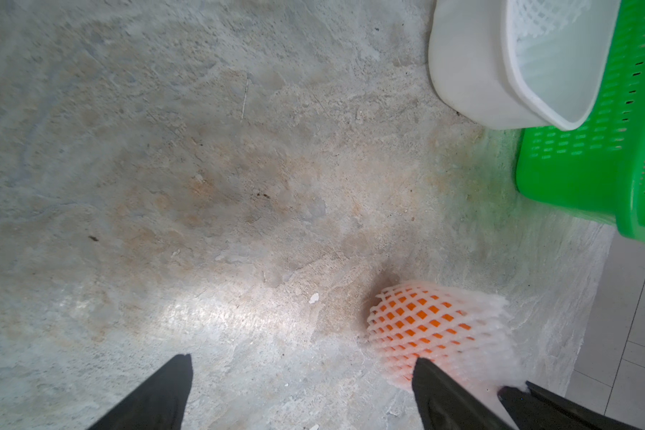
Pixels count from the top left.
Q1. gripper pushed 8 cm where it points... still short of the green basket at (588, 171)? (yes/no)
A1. Yes.

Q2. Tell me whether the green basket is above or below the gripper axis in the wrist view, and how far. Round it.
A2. 3 cm up.

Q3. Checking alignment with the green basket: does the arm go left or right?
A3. Right.

